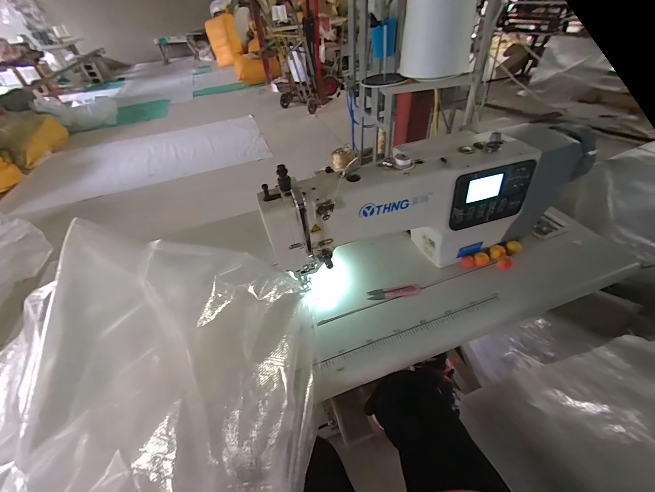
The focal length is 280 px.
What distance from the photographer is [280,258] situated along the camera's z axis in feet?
1.450

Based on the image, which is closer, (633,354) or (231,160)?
(633,354)

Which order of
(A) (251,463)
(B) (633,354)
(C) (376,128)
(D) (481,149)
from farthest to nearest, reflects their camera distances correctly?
(C) (376,128) > (B) (633,354) > (D) (481,149) > (A) (251,463)

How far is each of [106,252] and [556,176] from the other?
89.3 centimetres

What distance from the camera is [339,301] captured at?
62.4 centimetres

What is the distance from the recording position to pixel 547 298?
0.665 meters

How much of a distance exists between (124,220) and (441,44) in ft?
7.567

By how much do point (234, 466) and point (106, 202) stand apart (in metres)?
2.286

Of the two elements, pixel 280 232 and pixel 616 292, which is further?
pixel 616 292

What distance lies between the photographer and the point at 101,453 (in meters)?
0.298

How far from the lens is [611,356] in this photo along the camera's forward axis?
69.9cm

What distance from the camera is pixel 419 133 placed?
1082mm

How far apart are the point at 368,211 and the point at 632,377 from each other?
779 millimetres

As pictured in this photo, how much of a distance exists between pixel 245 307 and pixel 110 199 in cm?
214.2

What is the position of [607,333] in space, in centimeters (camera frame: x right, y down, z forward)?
(88.2, 27.4, 87.9)

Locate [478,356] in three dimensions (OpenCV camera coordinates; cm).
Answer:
(54.5, 39.8, 100.4)

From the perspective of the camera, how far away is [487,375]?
3.183 ft

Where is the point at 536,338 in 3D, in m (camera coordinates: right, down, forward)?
(0.620, 0.275, 0.827)

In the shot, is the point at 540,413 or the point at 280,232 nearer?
the point at 280,232

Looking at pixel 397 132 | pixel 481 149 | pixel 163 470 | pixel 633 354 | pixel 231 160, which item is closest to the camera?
pixel 163 470

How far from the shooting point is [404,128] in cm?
110.1

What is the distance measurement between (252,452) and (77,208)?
2300 millimetres

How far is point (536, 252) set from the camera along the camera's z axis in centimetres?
60.6
